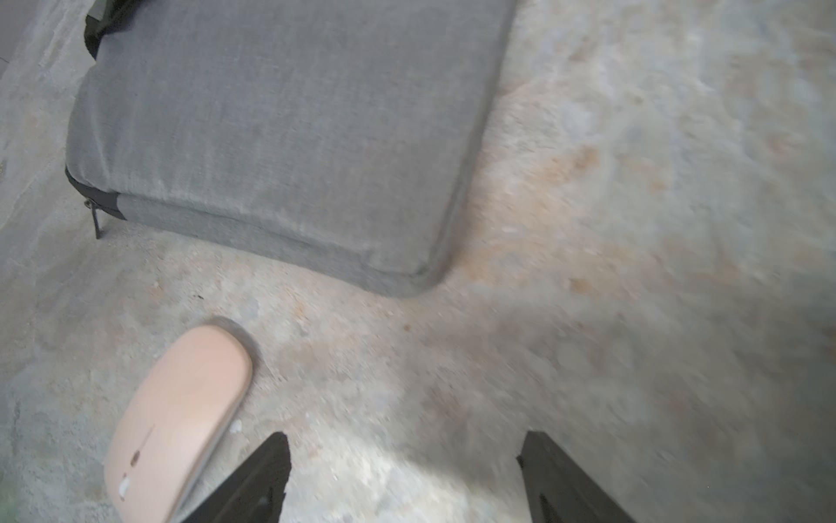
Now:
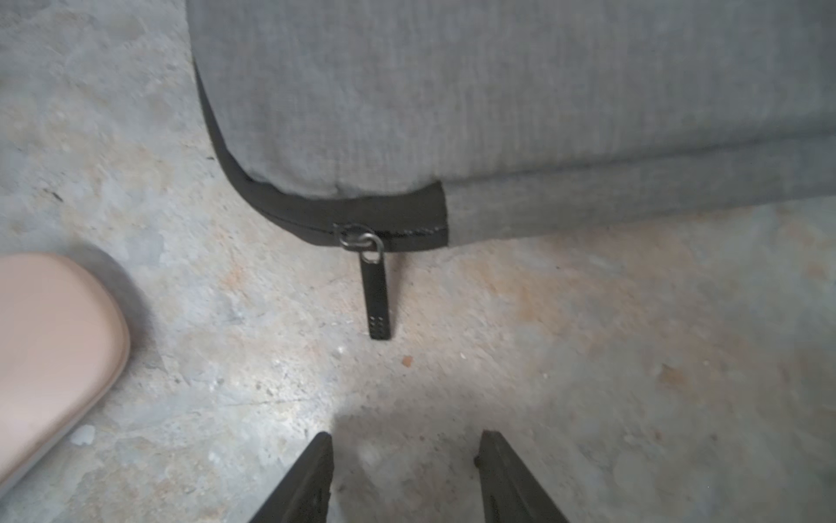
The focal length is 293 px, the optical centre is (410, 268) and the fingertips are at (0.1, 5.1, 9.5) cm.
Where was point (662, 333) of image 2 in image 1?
[564, 259]
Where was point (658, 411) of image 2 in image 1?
[576, 310]
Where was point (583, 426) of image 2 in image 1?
[528, 334]
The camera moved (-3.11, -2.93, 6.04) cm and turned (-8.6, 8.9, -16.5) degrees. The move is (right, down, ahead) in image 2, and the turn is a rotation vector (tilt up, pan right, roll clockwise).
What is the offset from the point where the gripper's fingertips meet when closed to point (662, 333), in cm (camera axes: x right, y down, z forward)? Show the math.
Same point in image 1: (564, 259)
Lens distortion: small
With the camera's turn undone = (564, 259) rotated by (8.6, -8.9, 16.5) degrees = (514, 253)
Shift in x = 514 − 662 = -148 px
Pixels from centre = 514 − 410 = 104 px
Depth = (focal length × move right − pixels from centre × move ahead) / shift = (293 × (-3.11) − 104 × 6.04) / (-148) = (-911.23 − 628.16) / (-148) = -1539.39 / (-148) = 10.4 cm
Right of the camera = (x − centre x) × depth / focal length = (662 − 410) × 10.4 / 293 = 8.9 cm
Down from the camera = (y − centre y) × depth / focal length = (333 − 268) × 10.4 / 293 = 2.3 cm
From the fingertips = (right, down, depth) − fingertips = (8.9, 2.3, 10.4) − (0.1, 5.1, 9.5) = (8.8, -2.8, 0.9) cm
Between the fingers? no
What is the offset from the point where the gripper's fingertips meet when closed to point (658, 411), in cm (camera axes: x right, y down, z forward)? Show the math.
Same point in image 1: (576, 310)
Lens distortion: small
With the camera's turn undone = (576, 310) rotated by (8.6, -8.9, 16.5) degrees = (508, 300)
Shift in x = 508 − 658 = -150 px
Pixels from centre = 508 − 410 = 98 px
Depth = (focal length × move right − pixels from centre × move ahead) / shift = (293 × (-3.11) − 98 × 6.04) / (-150) = (-911.23 − 591.92) / (-150) = -1503.15 / (-150) = 10.0 cm
Right of the camera ≈ 8.5 cm
Down from the camera ≈ 4.6 cm
From the fingertips = (right, down, depth) − fingertips = (8.5, 4.6, 10.0) − (0.1, 5.1, 9.5) = (8.4, -0.5, 0.5) cm
Between the fingers? no
